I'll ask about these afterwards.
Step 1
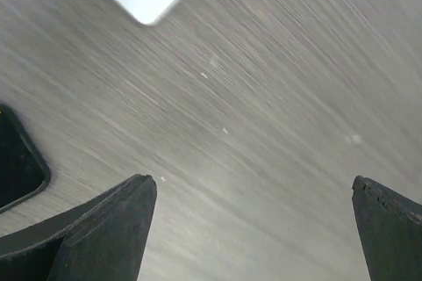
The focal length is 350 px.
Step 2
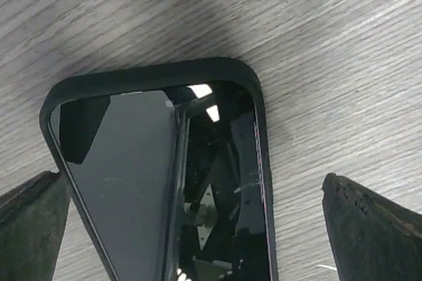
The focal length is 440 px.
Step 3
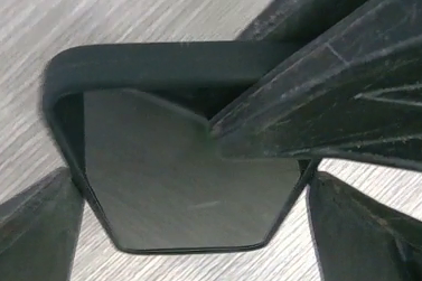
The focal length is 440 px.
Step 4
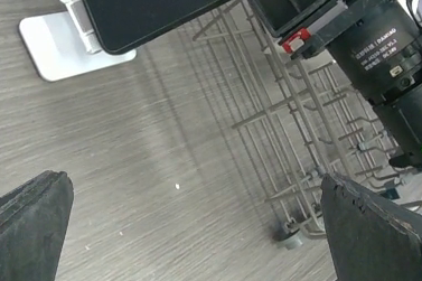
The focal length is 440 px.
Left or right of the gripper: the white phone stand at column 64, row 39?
The answer is left.
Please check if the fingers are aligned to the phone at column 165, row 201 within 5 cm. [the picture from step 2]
yes
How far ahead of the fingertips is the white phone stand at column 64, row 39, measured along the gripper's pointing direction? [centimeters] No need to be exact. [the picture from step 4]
Around 26 cm to go.
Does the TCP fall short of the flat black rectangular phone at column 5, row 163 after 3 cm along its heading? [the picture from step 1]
yes
